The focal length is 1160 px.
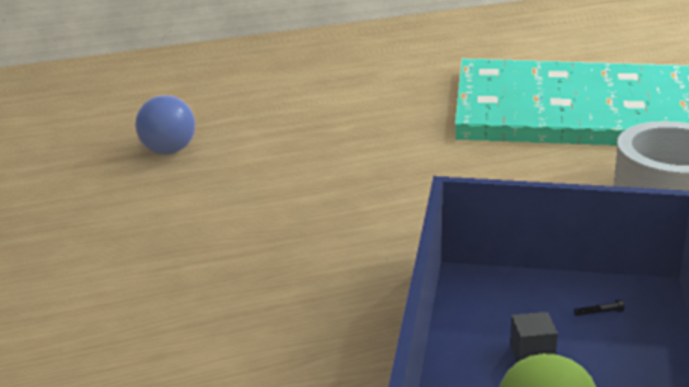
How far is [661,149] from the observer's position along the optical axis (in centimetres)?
102.1

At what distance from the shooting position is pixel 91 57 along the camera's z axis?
1311 millimetres

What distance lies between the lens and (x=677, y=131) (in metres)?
1.011

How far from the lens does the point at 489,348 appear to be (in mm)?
803

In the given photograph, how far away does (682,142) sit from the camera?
1014 millimetres

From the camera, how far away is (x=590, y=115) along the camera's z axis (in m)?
1.110

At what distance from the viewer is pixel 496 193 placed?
0.868m

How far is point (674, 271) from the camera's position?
875 mm

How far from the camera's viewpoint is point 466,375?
776 mm
